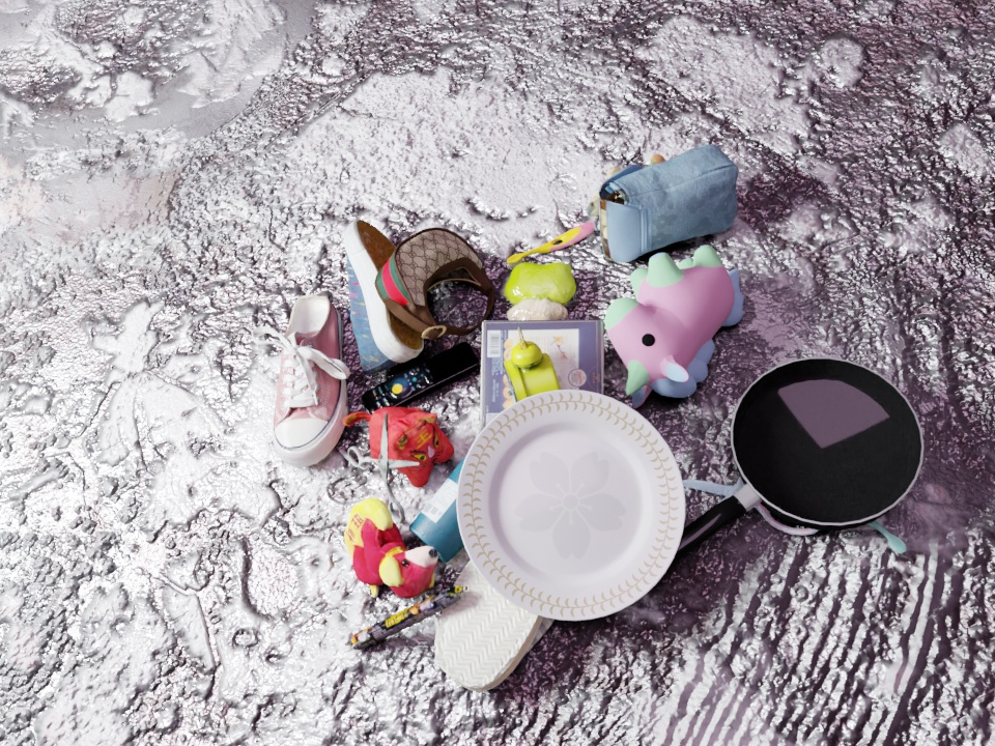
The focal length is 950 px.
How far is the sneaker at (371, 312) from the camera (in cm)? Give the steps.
Edge pixels: (360, 220), (393, 366)
Real size parallel to the image plane ≈ 19.3 cm
Size in the image = √((393 - 360)² + (366 - 220)²) = 150 px
Depth = focal length · real size / size in the image = 950 · 19.3 / 150 = 122.2 cm
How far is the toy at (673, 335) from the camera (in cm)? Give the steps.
Edge pixels: (666, 253), (667, 397)
Real size parallel to the image plane ≈ 17.3 cm
Size in the image = √((667 - 666)² + (397 - 253)²) = 144 px
Depth = focal length · real size / size in the image = 950 · 17.3 / 144 = 114.1 cm
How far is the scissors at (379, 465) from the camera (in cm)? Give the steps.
Edge pixels: (345, 419), (403, 508)
Real size parallel to the image plane ≈ 12.3 cm
Size in the image = √((403 - 345)² + (508 - 419)²) = 106 px
Depth = focal length · real size / size in the image = 950 · 12.3 / 106 = 110.2 cm
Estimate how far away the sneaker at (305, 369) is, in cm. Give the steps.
Edge pixels: (300, 297), (317, 462)
Real size parallel to the image plane ≈ 20.5 cm
Size in the image = √((317 - 300)² + (462 - 297)²) = 166 px
Depth = focal length · real size / size in the image = 950 · 20.5 / 166 = 117.3 cm
